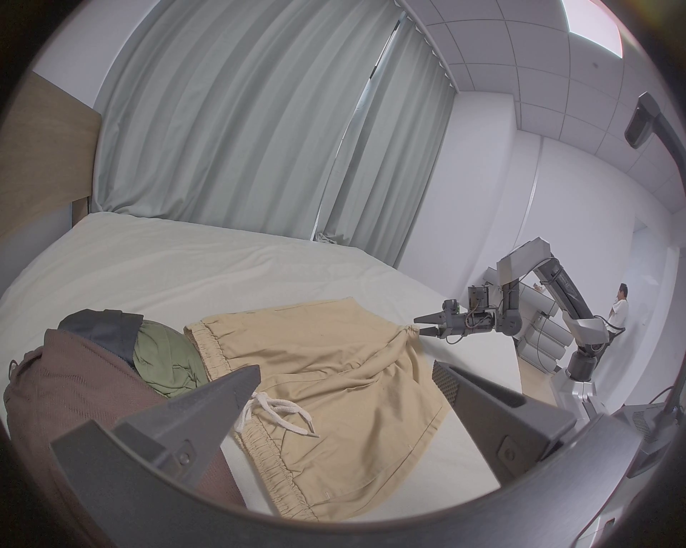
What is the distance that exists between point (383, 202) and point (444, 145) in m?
1.260

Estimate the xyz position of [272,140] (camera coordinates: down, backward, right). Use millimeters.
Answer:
(-782, -894, -411)

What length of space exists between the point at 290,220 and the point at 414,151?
152.1 centimetres

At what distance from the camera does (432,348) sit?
0.481 metres

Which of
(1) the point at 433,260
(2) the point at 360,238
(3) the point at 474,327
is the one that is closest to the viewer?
(3) the point at 474,327

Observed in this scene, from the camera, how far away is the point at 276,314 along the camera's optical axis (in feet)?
1.279

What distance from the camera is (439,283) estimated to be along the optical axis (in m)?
2.113

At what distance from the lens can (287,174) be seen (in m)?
1.065

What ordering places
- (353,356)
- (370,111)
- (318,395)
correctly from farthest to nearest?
(370,111) → (353,356) → (318,395)

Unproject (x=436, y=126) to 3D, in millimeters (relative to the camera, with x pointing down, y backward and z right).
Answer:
(-1733, -1666, 1094)

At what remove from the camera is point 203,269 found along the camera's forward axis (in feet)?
1.481

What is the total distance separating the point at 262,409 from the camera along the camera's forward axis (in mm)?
184

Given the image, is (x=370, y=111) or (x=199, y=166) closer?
(x=199, y=166)

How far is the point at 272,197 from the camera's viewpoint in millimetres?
1081

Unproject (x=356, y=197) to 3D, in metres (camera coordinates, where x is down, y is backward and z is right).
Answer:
(-0.643, -1.476, 0.111)

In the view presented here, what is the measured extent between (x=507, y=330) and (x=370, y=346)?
13.56 inches

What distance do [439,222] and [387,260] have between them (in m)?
0.797

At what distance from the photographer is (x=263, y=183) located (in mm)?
1003

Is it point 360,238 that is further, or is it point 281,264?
point 360,238

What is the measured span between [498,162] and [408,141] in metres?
1.158

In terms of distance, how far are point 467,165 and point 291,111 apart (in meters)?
2.034

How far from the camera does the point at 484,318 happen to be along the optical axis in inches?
15.55

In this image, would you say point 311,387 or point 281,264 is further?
point 281,264
